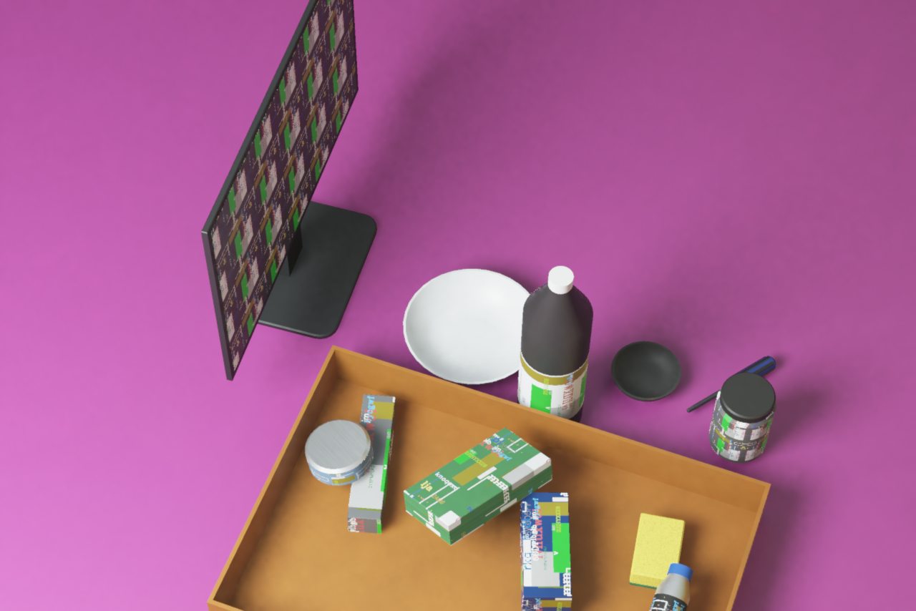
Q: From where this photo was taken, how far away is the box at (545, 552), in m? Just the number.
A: 2.38
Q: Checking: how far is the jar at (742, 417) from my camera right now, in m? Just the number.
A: 2.44
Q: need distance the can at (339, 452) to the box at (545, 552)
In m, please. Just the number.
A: 0.29
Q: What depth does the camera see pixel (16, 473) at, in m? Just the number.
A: 2.51
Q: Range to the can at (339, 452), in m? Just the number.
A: 2.45
